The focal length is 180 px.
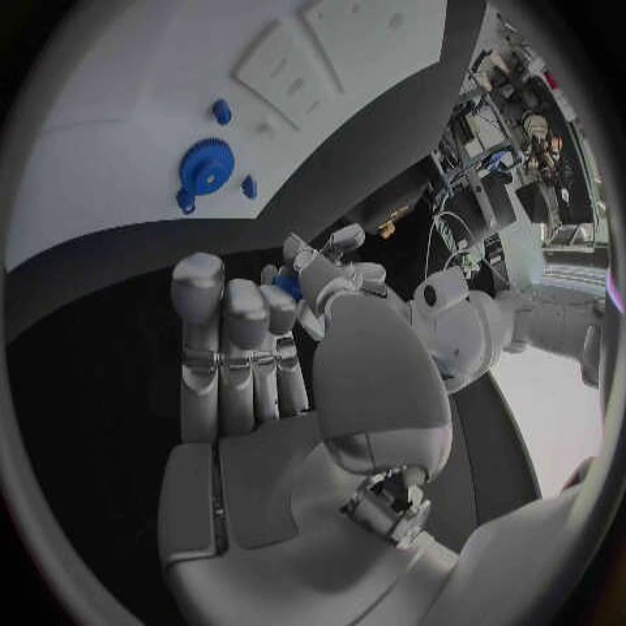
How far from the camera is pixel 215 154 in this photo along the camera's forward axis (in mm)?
131

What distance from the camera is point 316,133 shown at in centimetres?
19.5

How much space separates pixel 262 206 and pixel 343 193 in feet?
0.879

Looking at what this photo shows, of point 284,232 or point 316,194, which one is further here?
point 284,232

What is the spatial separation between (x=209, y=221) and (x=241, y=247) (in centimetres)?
16.0

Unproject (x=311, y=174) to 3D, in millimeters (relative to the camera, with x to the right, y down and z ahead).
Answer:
(5, -206, 289)

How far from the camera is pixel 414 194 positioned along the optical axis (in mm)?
1142

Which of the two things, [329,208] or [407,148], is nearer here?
[407,148]

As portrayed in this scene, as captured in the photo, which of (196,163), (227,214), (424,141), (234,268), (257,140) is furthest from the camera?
(234,268)

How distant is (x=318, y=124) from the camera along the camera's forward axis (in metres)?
0.180

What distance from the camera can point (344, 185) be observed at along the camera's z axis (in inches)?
16.16

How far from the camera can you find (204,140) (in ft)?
0.392

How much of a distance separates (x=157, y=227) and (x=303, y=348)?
919mm

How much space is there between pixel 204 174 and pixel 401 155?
0.490 metres

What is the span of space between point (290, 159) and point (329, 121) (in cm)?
7.1

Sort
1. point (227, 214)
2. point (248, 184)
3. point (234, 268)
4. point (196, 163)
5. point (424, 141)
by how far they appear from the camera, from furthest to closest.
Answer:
point (234, 268) → point (424, 141) → point (227, 214) → point (248, 184) → point (196, 163)

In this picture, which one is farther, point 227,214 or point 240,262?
point 240,262

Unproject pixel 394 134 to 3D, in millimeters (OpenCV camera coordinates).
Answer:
(178, -293, 266)

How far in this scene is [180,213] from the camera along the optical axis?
177mm

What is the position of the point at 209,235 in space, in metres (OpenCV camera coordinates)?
(-0.176, -0.109, 0.273)

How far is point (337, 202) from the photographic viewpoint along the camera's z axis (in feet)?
1.615

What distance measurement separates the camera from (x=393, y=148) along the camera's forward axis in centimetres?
31.7

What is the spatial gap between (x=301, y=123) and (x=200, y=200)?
14.8 cm
